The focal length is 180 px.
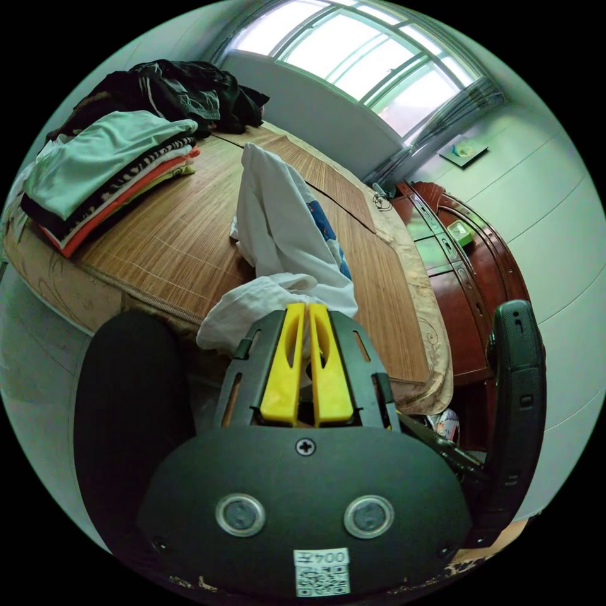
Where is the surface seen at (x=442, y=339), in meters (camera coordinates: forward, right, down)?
(1.097, 1.023, 0.240)

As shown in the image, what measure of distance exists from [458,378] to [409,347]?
2.002 feet

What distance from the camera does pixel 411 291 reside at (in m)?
1.33

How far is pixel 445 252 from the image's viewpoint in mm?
1509

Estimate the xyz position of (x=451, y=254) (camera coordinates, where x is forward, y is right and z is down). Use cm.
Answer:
(145.9, 153.0, -57.2)

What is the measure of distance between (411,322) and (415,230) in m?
1.54

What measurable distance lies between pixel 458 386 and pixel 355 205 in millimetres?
1767

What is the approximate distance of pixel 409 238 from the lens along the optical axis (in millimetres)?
1787

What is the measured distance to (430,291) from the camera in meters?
1.36

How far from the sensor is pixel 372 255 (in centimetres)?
115.3

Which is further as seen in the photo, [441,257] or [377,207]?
[377,207]

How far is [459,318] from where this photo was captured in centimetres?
116.5

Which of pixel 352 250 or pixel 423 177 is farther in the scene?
pixel 423 177

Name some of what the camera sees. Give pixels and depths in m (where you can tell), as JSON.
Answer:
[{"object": "red-brown wooden headboard", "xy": [467, 278]}, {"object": "white t-shirt", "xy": [278, 220]}, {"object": "bed", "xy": [158, 233], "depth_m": 0.392}]

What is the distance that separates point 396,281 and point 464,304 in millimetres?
725

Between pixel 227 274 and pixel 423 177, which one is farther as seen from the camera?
pixel 423 177

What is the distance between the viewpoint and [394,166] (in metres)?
2.72

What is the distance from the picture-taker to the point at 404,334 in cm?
94.2
